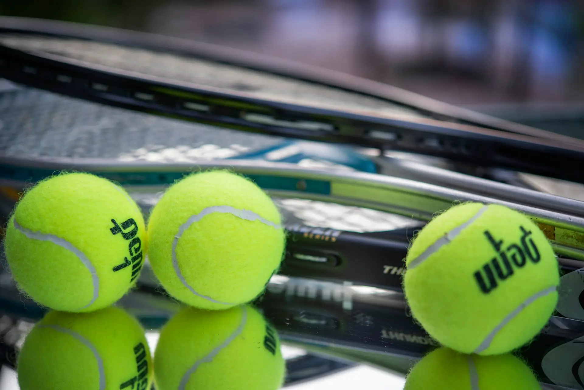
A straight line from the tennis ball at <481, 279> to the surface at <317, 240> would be 12.6 centimetres long.
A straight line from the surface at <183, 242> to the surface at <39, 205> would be 7.1 centimetres long.
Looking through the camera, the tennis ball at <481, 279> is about 40.3 centimetres away.
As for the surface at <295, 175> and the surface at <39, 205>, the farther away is the surface at <295, 175>.
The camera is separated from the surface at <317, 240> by 50.9 centimetres.
